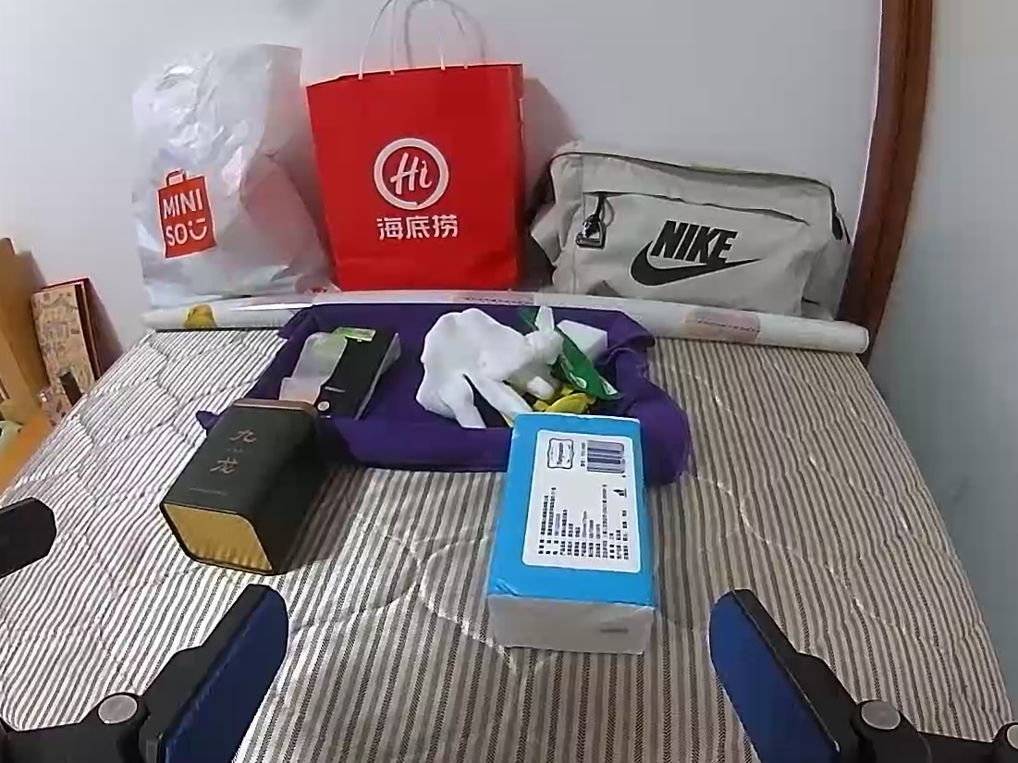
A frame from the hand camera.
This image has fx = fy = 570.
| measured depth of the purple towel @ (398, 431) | 42.6 cm |
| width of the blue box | 8.8 cm |
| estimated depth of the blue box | 31.3 cm |
